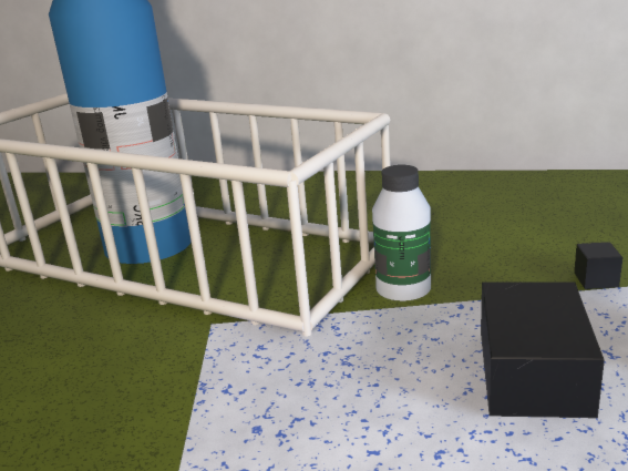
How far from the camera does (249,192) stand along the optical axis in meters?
0.851

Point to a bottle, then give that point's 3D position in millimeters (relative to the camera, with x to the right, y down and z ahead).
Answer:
(402,236), at (72, 1, 555)

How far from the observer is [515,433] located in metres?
0.418

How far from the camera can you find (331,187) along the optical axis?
1.781 ft

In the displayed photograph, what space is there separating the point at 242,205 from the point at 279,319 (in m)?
0.096

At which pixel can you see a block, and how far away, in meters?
(598, 265), 0.558 meters

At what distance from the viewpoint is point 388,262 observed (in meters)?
0.569

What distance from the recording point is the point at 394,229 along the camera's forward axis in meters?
0.554

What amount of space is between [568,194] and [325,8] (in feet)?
1.210

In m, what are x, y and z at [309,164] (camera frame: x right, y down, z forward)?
(-0.003, -0.052, 0.506)

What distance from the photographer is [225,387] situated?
49.1 centimetres

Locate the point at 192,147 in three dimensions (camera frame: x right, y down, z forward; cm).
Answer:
(-16.5, -12.0, 95.6)

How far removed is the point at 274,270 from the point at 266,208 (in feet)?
0.332

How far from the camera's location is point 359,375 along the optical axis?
0.489 meters

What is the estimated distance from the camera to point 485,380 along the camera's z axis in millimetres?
466

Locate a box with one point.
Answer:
[539,350]
